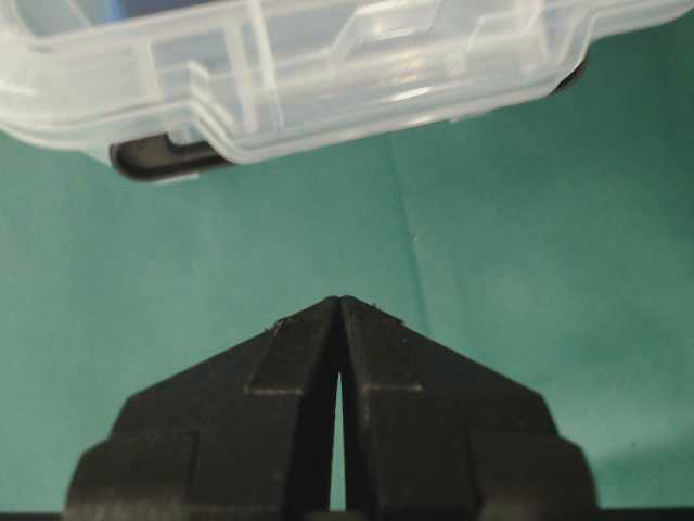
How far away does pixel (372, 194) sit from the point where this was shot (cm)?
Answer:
Looks like 31.8cm.
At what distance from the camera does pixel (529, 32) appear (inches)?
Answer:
It's roughly 7.4in from the lens.
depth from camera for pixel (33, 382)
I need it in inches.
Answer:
It's 12.4in away.
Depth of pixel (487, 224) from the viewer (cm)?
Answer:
I'd estimate 32.1cm.
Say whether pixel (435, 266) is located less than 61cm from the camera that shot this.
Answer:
yes
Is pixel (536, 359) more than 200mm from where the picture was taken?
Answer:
yes
